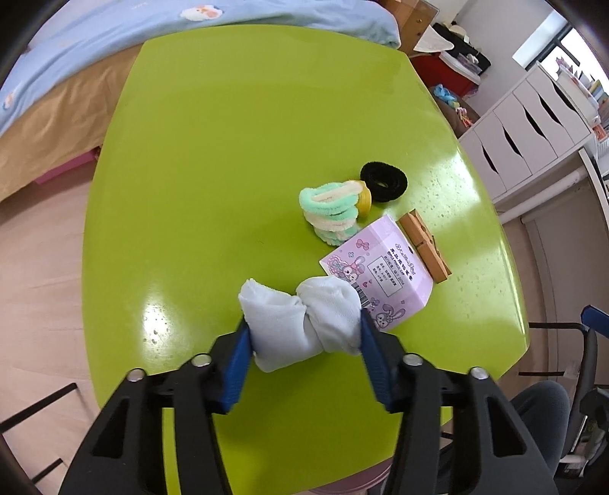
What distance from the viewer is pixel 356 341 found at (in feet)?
0.35

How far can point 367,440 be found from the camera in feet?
0.40

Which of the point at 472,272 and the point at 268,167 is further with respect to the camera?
the point at 472,272

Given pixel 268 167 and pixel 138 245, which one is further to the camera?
pixel 268 167

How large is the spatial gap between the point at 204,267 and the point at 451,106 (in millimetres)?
1412

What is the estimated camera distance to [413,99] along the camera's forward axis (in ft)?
0.85

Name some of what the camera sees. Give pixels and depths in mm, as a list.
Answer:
- white knotted cloth [301, 324]: 102 mm
- pink card [385, 270]: 137 mm
- wooden clothespin [424, 246]: 163 mm
- green table [228, 152]: 158 mm

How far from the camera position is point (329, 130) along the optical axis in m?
0.19

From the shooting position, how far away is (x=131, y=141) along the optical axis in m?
0.14

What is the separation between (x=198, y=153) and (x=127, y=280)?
4.14 inches

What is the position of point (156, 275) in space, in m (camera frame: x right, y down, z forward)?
(-0.093, 0.011, 0.122)

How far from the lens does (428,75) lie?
103.1cm

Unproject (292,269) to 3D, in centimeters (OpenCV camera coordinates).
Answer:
(-0.9, 0.7, 14.4)

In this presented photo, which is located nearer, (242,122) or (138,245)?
(138,245)

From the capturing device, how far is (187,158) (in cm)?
14.9

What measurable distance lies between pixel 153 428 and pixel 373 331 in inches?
3.75

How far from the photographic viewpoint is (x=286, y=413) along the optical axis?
0.12 metres

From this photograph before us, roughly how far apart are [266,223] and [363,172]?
0.266 ft
